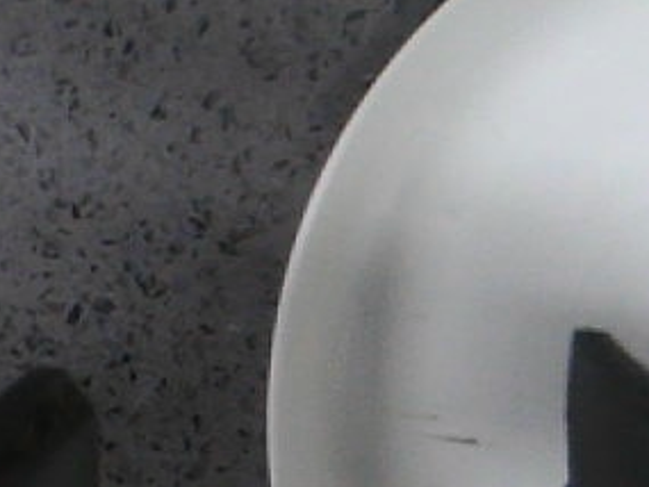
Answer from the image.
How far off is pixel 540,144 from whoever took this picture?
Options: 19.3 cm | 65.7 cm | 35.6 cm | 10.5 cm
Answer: 19.3 cm
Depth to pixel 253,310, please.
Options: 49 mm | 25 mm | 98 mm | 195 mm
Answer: 195 mm
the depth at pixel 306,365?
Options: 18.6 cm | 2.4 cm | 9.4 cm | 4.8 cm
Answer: 18.6 cm
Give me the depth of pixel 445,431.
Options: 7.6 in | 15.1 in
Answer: 7.6 in
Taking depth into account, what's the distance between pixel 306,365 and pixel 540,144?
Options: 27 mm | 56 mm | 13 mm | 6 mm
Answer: 56 mm
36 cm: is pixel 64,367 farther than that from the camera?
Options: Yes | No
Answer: No
